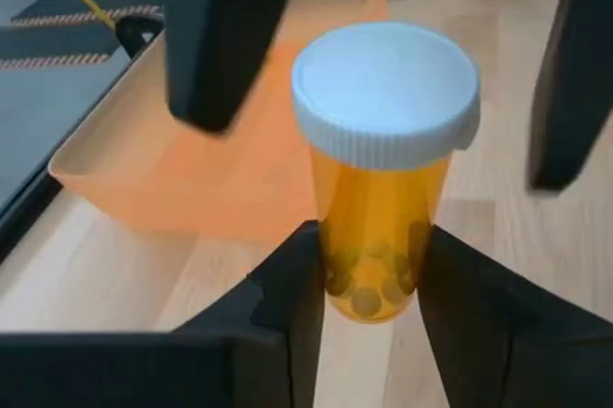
Q: Rotate the picture 90 degrees anticlockwise: which edge, top or bottom, is the orange bin at (168, 190) now closer to?
[A] top
[B] bottom
A: B
Q: Which border of the frame, left or right, lies nearest the orange bin at (168, 190)?
[A] left
[B] right
A: A
